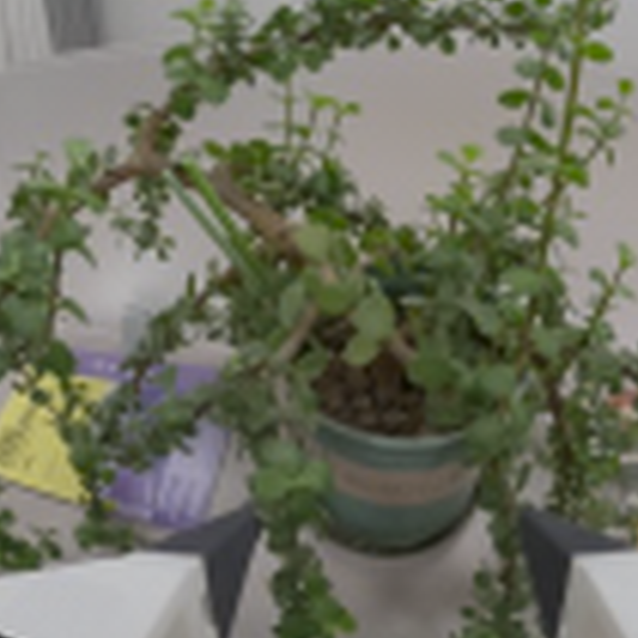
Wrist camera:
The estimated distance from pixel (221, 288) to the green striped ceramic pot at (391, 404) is 131 millimeters.
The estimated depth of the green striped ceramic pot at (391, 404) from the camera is 330 millimeters.
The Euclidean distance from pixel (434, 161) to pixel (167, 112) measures 218 millimeters.
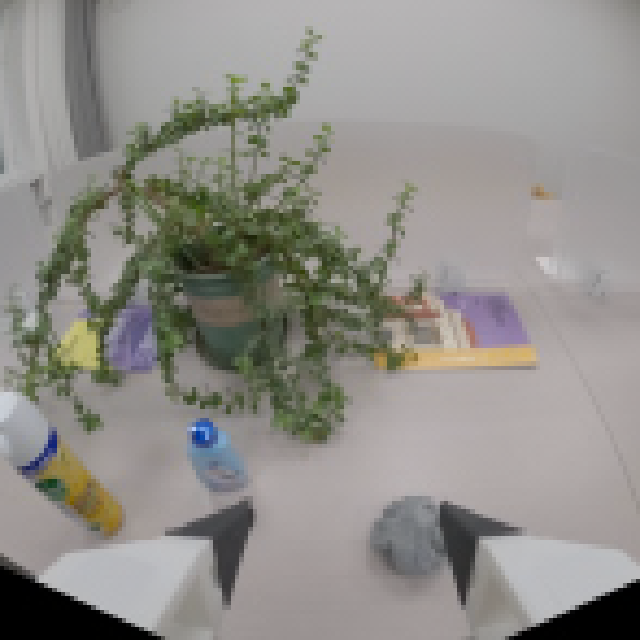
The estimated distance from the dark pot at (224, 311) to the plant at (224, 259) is 86 millimeters.
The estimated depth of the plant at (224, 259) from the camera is 424 millimeters.
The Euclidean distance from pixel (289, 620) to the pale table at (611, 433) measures 483 millimeters.
